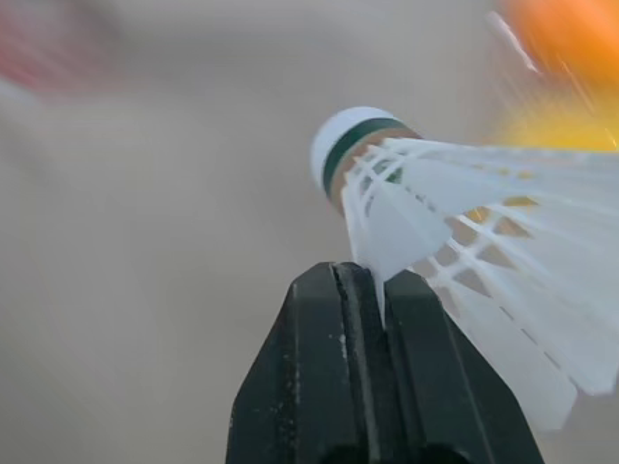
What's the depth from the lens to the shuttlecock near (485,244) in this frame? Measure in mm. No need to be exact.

It's about 122 mm away.

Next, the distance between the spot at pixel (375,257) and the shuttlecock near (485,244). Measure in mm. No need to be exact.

Looks like 43 mm.

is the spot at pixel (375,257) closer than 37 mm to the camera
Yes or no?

No.

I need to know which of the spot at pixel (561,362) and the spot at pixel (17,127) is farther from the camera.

Farther: the spot at pixel (17,127)

